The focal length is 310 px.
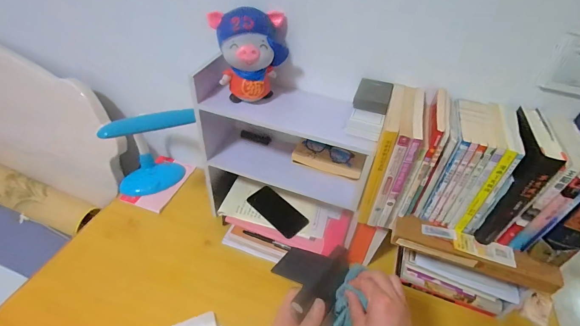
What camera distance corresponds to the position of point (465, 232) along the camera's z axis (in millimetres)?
597

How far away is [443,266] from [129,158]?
2.999ft

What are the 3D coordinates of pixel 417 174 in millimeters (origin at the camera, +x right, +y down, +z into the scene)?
(225, 19, 544)

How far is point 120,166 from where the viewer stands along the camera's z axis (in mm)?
958

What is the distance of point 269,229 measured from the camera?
0.74 m

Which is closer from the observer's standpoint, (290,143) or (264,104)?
(264,104)

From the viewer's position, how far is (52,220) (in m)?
1.18

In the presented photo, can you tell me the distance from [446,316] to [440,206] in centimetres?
30.8

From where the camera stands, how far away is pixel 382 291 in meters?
0.37

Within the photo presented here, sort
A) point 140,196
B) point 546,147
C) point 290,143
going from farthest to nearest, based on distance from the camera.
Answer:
point 140,196 > point 290,143 > point 546,147

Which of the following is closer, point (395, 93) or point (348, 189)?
point (395, 93)

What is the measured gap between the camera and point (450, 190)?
55.6 centimetres

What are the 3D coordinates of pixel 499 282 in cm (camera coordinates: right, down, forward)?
(44.4, 25.3, 66.4)

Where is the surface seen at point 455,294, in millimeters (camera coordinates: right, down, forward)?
(382, 305, 721)

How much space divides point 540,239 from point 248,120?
0.58m

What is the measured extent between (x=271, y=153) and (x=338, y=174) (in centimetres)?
16.9

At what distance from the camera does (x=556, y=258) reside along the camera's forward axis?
53.9cm

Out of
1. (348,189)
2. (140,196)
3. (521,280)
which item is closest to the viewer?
(521,280)

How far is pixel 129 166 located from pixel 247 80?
1.939 feet

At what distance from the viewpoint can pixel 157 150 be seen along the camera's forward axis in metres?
0.98

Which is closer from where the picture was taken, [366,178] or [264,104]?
[366,178]

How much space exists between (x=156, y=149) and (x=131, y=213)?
222 mm

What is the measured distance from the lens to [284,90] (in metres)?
0.68
